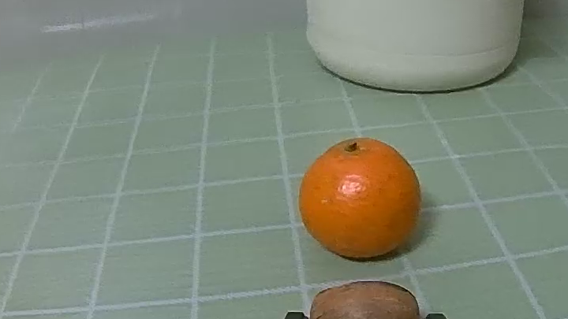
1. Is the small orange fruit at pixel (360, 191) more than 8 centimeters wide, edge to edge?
No
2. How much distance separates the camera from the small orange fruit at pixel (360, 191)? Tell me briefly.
I'd say 18.8 centimeters.
